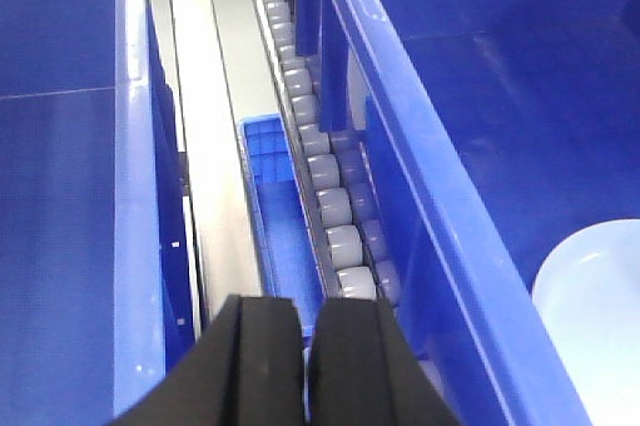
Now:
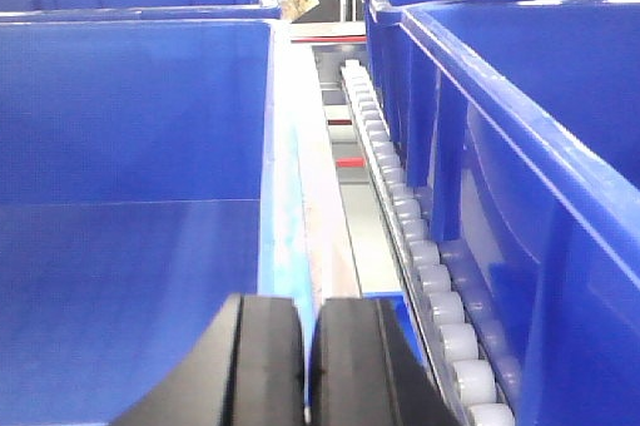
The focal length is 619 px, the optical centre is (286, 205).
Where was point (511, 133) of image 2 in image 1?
[387, 116]
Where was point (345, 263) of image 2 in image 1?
[231, 176]
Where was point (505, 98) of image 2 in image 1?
[384, 58]
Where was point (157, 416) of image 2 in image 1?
on the gripper
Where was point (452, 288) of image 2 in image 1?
[340, 180]
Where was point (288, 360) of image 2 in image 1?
on the gripper
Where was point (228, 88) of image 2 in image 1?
out of view
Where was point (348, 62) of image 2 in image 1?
out of view
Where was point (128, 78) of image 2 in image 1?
out of view
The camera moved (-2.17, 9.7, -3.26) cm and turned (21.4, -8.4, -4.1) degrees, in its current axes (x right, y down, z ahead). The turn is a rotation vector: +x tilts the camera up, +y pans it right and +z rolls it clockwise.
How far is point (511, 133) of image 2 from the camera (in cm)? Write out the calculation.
In image 1: (387, 116)
Lens distortion: small
Without the rotation = (387, 116) rotated by (-21.4, 8.4, 4.1) degrees = (485, 363)
Shift in y = 363 - 133 = 230 px
Pixels from centre = 363 - 205 = 158 px
Depth = (focal length · move down - pixels from centre · move ahead) / shift = (619 · 9.7 - 158 · (-3.26)) / 230 = (6004.3 - (-515.08)) / 230 = 6519.38 / 230 = 28.3 cm
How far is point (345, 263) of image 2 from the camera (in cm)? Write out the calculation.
In image 1: (231, 176)
Lens distortion: small
Without the rotation = (231, 176) rotated by (-21.4, 8.4, 4.1) degrees = (316, 414)
Shift in y = 414 - 263 = 151 px
Pixels from centre = 414 - 205 = 209 px
Depth = (focal length · move down - pixels from centre · move ahead) / shift = (619 · 9.7 - 209 · (-3.26)) / 151 = (6004.3 - (-681.34)) / 151 = 6685.64 / 151 = 44.3 cm
